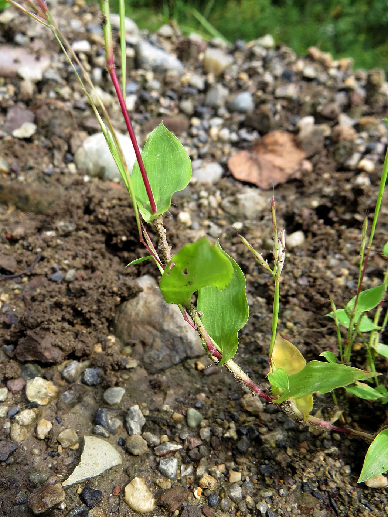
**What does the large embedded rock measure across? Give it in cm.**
Roughly 3.2 cm.

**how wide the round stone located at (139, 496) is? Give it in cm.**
Roughly 1.1 cm.

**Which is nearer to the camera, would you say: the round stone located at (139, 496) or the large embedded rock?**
The round stone.

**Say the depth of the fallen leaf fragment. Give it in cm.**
Roughly 31.3 cm.

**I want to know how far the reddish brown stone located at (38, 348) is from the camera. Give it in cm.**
Roughly 21.4 cm.

